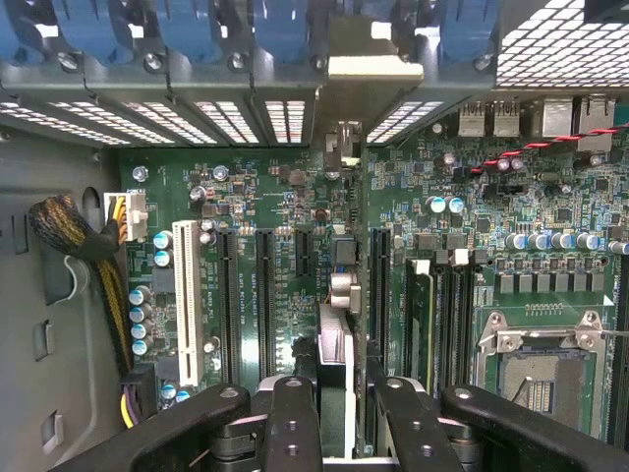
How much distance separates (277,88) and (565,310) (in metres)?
0.208

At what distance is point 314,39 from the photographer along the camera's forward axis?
0.092 m

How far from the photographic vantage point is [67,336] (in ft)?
0.540

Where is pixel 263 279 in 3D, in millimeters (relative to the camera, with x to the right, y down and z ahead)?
(-26, 21, 206)

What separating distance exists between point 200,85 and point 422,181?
0.463ft

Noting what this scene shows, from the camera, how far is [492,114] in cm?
19.0

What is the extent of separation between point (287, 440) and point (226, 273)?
0.135 m

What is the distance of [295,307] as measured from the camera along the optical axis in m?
0.210

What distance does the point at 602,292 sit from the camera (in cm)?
21.7

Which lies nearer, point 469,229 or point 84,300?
point 84,300

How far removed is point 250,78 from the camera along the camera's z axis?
0.312 feet

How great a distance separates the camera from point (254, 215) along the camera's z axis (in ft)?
0.673

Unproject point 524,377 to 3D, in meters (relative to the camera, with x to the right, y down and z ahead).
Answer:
(0.120, 0.078, 0.218)

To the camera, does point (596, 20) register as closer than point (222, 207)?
Yes

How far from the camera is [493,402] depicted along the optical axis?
97mm

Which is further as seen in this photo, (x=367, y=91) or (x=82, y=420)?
(x=82, y=420)

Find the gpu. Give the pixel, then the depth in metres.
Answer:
(337, 364), 0.121 metres

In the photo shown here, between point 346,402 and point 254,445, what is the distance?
0.033m
